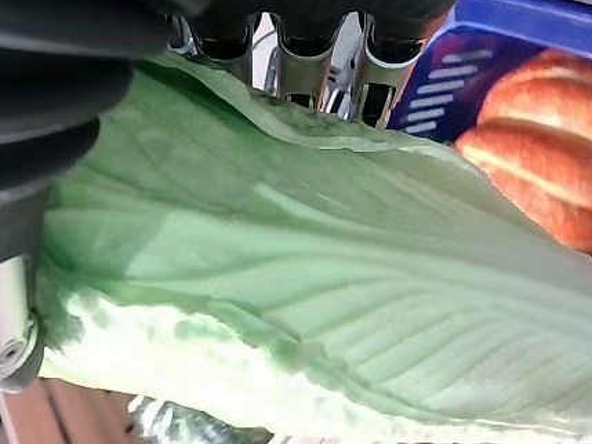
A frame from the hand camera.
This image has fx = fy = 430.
Estimate depth: the spot at pixel (156, 76). Use centimeters. Answer in JSON. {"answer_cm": 9.0}
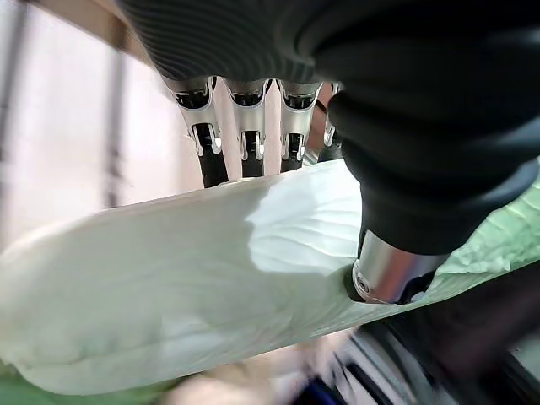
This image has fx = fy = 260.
Estimate depth: the spot at pixel (164, 245). Use centimeters. Answer in JSON. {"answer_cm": 10.5}
